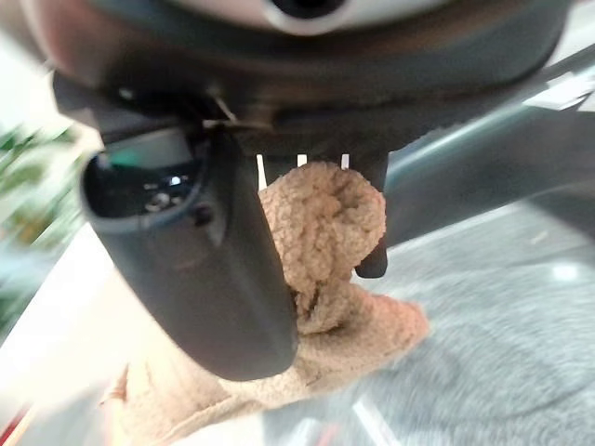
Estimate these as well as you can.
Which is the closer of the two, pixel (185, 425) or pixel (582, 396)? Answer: pixel (185, 425)
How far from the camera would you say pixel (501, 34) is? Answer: 45 mm
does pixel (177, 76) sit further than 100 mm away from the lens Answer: no
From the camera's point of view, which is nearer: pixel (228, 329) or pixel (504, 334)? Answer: pixel (228, 329)
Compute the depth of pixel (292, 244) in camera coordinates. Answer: 83 mm
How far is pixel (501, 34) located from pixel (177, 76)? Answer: 54 mm
